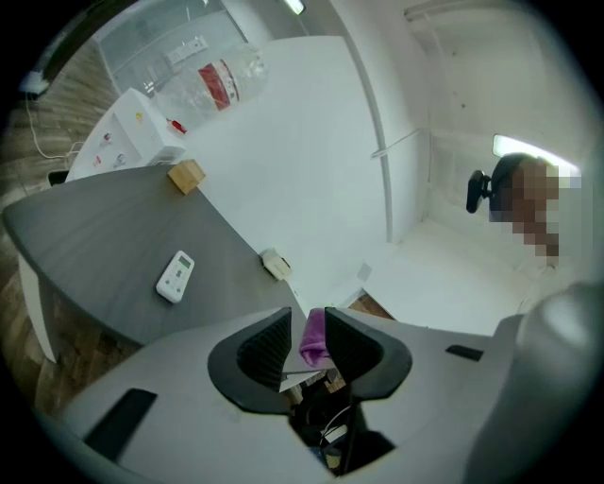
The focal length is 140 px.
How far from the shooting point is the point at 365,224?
1.42 metres

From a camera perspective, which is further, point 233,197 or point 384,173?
point 384,173

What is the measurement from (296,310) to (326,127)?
4.068ft

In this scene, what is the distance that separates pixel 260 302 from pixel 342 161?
3.402 ft

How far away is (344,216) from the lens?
122.3 centimetres

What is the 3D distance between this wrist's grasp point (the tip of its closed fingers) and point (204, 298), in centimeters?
29.3

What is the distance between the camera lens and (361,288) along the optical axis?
5.858 ft

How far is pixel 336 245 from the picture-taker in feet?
4.43

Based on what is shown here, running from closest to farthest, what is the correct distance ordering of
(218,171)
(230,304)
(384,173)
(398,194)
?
1. (230,304)
2. (218,171)
3. (384,173)
4. (398,194)

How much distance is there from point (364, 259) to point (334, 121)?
5.034 ft

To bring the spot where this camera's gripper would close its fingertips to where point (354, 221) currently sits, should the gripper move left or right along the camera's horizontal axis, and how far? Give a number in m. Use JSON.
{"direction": "right", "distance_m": 0.476}

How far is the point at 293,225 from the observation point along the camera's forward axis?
3.373ft

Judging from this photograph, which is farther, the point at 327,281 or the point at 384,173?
the point at 327,281

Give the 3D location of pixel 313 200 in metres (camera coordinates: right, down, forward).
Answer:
(0.072, -0.283, 1.005)

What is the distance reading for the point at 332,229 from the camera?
48.35 inches

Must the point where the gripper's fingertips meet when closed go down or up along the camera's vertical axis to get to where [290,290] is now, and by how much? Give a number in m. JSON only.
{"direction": "down", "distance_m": 0.372}

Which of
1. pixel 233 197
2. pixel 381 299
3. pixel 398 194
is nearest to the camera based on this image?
pixel 233 197

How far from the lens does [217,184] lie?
0.68 metres

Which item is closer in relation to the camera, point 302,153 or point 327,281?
point 302,153

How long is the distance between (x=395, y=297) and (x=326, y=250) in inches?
45.05

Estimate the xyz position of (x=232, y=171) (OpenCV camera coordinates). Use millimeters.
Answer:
(-386, -371, 680)

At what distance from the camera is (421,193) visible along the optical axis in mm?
1645

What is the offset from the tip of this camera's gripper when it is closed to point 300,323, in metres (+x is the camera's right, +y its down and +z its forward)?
(-0.028, 0.447, 0.664)

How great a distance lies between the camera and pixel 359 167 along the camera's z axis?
1.05 meters

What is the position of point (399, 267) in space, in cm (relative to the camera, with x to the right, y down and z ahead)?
(131.0, 37.2, 171.3)

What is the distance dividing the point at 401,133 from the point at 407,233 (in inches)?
57.66

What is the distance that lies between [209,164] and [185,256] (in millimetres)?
584
